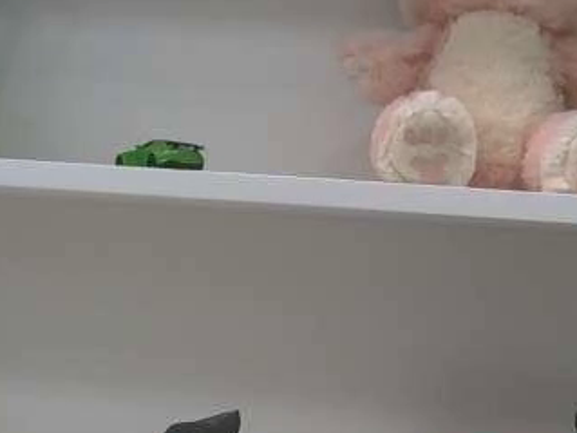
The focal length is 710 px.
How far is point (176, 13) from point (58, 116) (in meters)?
0.155

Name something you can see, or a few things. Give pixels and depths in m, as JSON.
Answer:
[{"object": "tiny green toy car", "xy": [158, 154], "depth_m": 0.513}]

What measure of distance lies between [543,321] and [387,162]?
0.288 meters

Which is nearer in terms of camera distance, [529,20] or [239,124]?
[529,20]

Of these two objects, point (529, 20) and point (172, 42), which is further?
point (172, 42)

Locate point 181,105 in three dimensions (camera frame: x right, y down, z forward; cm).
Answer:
(-10.2, -10.6, 71.7)

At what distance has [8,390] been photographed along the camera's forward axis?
0.744 metres

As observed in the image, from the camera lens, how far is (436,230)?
0.671 m

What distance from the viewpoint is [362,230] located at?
683 mm

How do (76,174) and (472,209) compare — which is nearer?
(472,209)

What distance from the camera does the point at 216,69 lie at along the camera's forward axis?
712 millimetres

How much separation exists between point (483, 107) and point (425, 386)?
287 millimetres

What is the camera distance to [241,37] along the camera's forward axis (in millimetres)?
708

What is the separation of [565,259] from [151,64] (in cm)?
44.4

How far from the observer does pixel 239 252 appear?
2.309 ft

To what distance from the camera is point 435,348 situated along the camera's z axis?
667 millimetres

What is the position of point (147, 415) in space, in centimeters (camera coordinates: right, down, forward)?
(-13.9, 19.9, 71.7)

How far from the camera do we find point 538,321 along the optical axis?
2.134 feet
